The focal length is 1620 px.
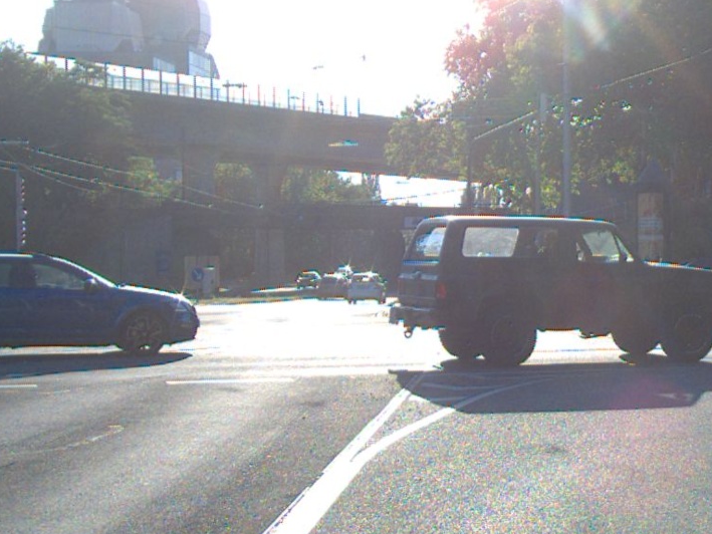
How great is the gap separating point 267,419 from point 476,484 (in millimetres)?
4812

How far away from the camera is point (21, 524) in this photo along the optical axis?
9.51 m

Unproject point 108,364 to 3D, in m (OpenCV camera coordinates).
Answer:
(-3.31, 1.27, 22.72)

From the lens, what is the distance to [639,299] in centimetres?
2273

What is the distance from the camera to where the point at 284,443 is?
13.4 metres

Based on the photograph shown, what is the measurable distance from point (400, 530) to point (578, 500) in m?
1.50

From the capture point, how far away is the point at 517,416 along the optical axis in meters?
15.2

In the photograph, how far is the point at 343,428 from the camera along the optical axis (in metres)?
14.5

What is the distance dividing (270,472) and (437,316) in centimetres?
1012

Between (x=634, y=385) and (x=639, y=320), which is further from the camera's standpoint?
(x=639, y=320)

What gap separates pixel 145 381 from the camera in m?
19.8

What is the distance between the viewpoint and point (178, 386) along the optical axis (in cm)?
1907

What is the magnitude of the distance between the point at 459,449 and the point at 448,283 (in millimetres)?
8787

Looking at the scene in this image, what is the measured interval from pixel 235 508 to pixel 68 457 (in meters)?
3.05

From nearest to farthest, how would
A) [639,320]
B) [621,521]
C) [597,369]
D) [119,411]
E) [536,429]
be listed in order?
1. [621,521]
2. [536,429]
3. [119,411]
4. [597,369]
5. [639,320]

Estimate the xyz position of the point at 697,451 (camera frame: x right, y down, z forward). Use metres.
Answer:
(2.64, 1.37, 12.41)

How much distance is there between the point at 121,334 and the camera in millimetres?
24341

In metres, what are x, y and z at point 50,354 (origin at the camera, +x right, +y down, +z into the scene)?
(-4.48, 1.25, 24.98)

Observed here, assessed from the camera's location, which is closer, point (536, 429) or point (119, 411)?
point (536, 429)

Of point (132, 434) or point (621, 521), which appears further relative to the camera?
point (132, 434)

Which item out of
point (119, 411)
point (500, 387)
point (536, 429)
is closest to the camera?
point (536, 429)

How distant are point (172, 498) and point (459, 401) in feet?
21.9

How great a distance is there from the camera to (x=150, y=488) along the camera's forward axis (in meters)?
11.0
